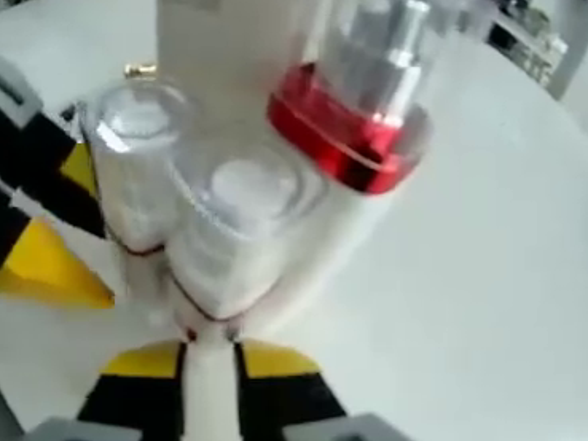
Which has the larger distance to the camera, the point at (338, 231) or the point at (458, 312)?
point at (458, 312)
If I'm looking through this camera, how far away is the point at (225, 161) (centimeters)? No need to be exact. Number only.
7
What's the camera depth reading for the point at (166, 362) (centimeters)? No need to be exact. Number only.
9
